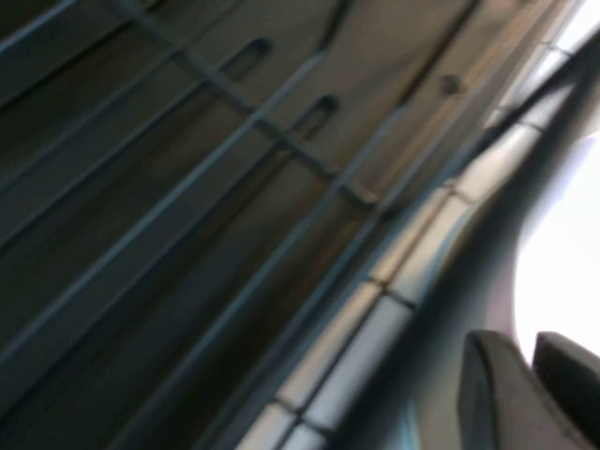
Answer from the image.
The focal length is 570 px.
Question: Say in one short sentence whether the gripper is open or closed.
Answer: The gripper looks nearly closed, with only a narrow gap between its jaws.

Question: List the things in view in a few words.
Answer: Dark metal bars, slotted dark panel, pale tiles, bright white area, gripper jaws

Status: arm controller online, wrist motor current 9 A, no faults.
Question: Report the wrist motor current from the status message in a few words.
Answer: 9 A

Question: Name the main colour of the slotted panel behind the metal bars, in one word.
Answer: Black

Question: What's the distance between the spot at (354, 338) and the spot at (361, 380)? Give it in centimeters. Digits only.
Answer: 1.1

